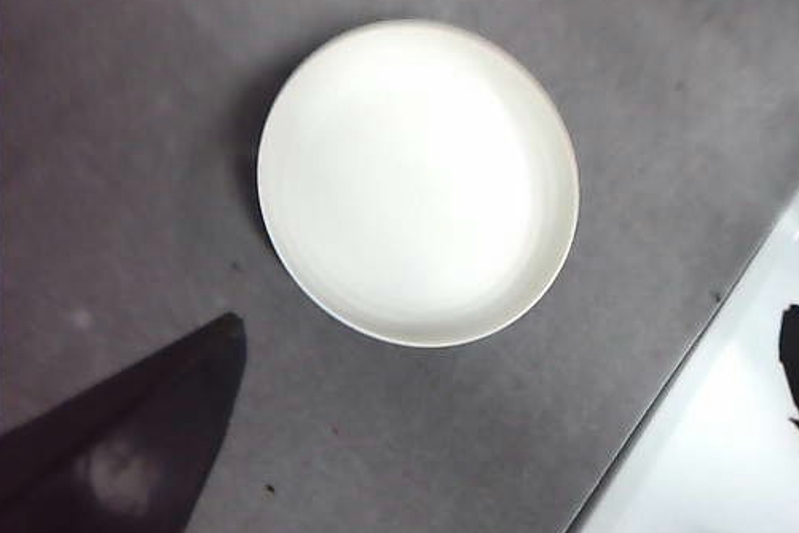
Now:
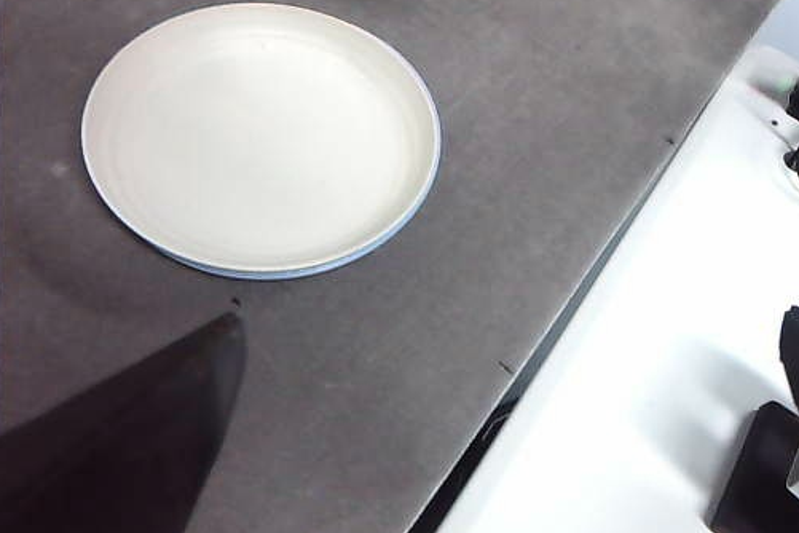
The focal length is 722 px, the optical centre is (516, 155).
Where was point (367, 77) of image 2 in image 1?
[421, 211]
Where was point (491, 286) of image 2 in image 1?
[523, 471]
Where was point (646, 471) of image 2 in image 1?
out of view
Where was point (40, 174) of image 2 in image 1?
[55, 325]
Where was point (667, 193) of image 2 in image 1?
[705, 363]
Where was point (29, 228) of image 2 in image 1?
[46, 396]
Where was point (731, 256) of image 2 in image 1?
[753, 439]
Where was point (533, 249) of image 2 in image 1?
[568, 427]
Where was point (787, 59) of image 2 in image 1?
out of view
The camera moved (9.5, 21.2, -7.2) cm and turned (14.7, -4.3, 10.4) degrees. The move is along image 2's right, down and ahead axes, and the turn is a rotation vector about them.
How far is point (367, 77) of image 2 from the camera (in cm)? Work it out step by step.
In image 1: (421, 211)
Lens distortion: small
With the camera's turn undone = (421, 211) rotated by (-14.7, 4.3, -10.4) degrees = (501, 416)
Parallax in y = 416 − 77 = 339 px
Pixels from centre = 416 − 155 = 261 px
Depth = (focal length × move down − pixels from centre × move ahead) / parallax = (722 × 21.2 − 261 × (-7.2)) / 339 = (15306.4 − (-1879.2)) / 339 = 17185.6 / 339 = 50.7 cm
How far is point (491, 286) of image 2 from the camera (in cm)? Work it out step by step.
In image 1: (523, 471)
Lens distortion: small
With the camera's turn undone = (523, 471) rotated by (-14.7, 4.3, -10.4) degrees = (669, 715)
Parallax in y = 715 − 286 = 429 px
Pixels from centre = 715 − 155 = 560 px
Depth = (focal length × move down − pixels from centre × move ahead) / parallax = (722 × 21.2 − 560 × (-7.2)) / 429 = (15306.4 − (-4032)) / 429 = 19338.4 / 429 = 45.1 cm
